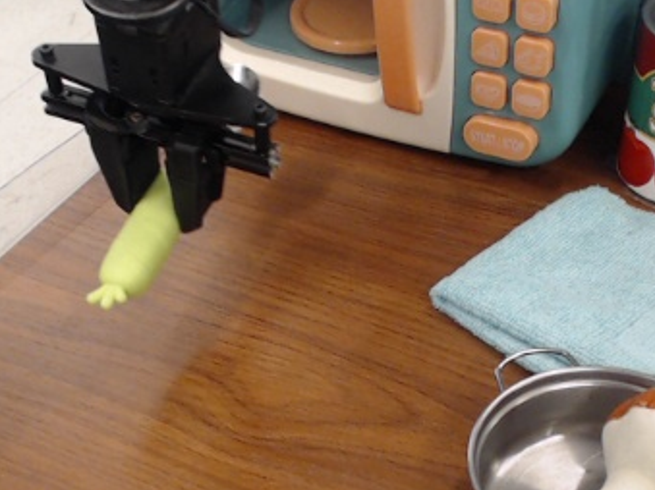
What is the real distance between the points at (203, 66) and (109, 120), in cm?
4.4
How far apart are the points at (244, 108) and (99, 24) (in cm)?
6.1
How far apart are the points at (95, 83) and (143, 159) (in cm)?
5.0
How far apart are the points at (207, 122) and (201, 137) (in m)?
0.007
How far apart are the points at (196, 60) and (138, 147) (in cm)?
5.4
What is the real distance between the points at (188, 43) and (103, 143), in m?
0.058
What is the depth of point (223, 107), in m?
0.455
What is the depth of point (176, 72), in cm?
44.5
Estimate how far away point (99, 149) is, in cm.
47.9
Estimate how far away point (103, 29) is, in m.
0.431
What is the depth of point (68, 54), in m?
0.468
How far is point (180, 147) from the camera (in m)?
0.464
